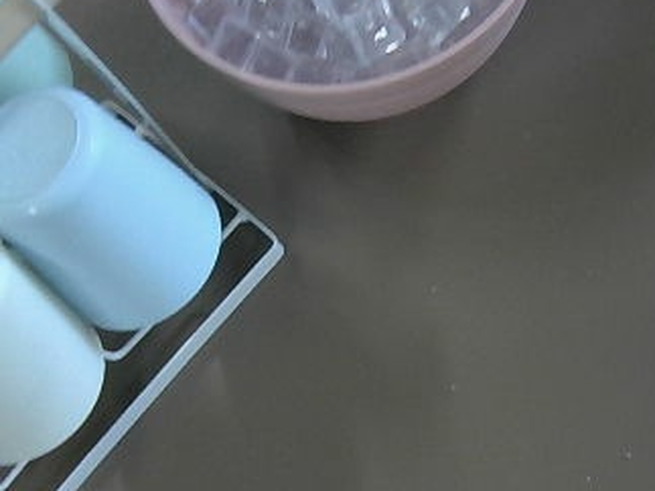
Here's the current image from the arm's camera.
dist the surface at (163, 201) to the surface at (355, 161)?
149 millimetres
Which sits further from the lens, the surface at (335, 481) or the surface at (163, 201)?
The surface at (335, 481)
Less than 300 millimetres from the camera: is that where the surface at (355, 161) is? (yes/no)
No
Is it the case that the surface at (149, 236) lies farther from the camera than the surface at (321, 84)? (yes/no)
No
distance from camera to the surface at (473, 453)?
445 millimetres
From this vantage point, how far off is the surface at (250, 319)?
492 millimetres
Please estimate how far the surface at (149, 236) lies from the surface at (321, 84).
119 millimetres
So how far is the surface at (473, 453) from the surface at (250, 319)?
134 millimetres
